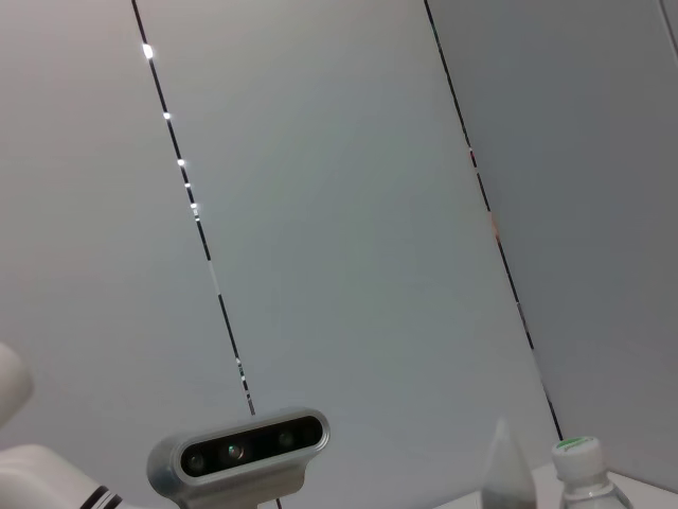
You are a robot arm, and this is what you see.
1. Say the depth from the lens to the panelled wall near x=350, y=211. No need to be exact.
0.88 meters
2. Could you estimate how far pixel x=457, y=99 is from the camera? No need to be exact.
0.93 meters
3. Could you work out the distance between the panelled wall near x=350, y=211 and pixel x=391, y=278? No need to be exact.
0.11 meters
